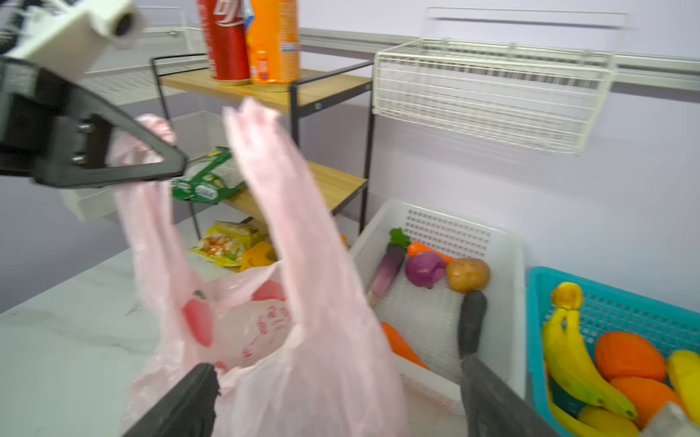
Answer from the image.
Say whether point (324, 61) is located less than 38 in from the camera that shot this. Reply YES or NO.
YES
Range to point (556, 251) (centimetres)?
Approximately 55 cm
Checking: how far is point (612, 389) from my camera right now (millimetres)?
Approximately 390 mm
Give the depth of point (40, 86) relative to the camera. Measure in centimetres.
Approximately 16 cm
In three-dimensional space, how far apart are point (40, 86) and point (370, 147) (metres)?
Approximately 0.43 m
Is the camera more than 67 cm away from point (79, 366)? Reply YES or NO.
NO
